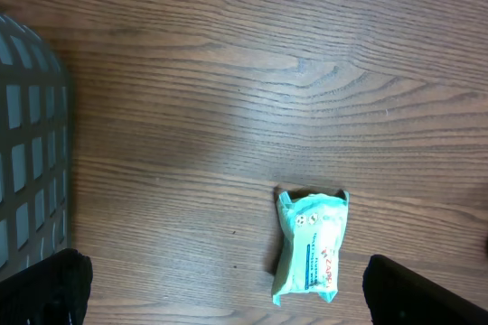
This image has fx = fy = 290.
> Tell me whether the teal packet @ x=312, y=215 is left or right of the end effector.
right
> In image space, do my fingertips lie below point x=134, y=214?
yes
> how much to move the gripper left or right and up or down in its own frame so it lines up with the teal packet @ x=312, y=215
8.6 centimeters to the right / 9.9 centimeters down
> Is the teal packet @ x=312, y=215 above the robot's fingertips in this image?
yes
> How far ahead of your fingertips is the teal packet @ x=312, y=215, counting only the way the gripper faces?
16.4 centimeters
